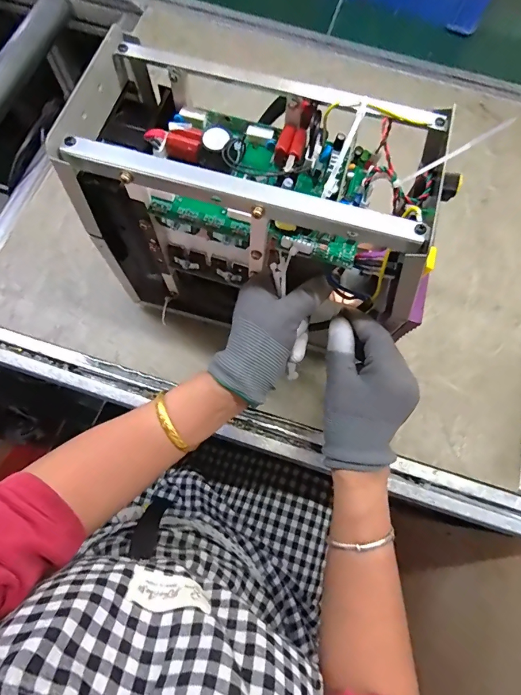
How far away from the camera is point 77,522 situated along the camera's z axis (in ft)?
1.069

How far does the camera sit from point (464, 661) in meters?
0.484

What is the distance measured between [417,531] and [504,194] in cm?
58.4

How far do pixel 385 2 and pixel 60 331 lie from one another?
2.487 feet

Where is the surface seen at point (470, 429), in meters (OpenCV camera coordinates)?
(0.250, 0.097, 0.447)

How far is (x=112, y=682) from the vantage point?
224 mm

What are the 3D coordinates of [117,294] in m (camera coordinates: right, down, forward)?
(-0.182, -0.068, 0.479)

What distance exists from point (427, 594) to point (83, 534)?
54.9cm

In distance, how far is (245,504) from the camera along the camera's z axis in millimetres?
567

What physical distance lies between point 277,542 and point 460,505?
243 millimetres

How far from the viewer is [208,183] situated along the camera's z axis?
26.2cm

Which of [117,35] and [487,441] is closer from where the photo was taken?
[117,35]

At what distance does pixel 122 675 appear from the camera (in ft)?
0.758

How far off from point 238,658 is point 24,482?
21.5 centimetres

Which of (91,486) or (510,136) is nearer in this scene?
(91,486)

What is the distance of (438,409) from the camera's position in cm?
45.2

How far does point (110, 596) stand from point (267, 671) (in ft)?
0.392

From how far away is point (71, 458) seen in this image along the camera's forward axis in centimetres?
32.5

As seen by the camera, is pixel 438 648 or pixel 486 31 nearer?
pixel 438 648

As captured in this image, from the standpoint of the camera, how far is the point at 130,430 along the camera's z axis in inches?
13.43

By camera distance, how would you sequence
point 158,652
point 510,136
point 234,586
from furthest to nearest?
1. point 510,136
2. point 234,586
3. point 158,652

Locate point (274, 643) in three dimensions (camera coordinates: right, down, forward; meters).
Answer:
(0.011, 0.222, 0.282)

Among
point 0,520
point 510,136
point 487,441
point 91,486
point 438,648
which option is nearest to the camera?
point 0,520
